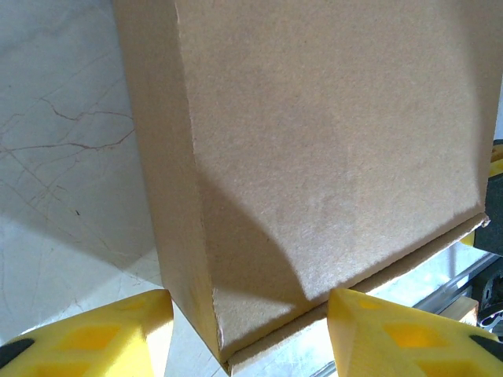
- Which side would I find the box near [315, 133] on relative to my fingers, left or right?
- I'd say right.
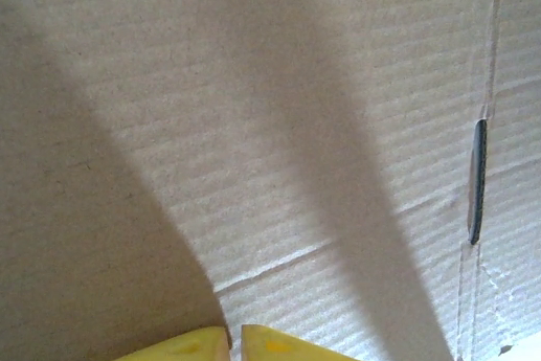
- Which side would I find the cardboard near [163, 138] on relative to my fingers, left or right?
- I'd say left.
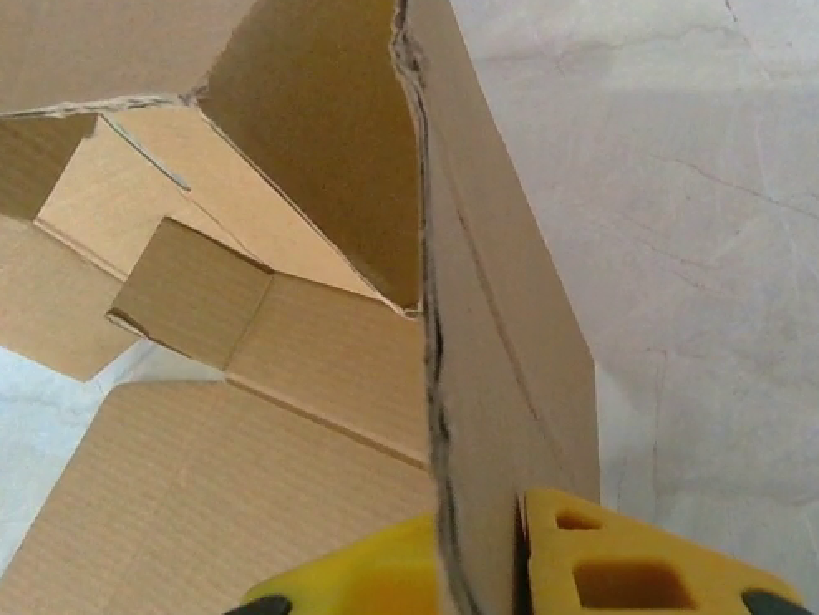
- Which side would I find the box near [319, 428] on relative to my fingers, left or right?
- I'd say left.
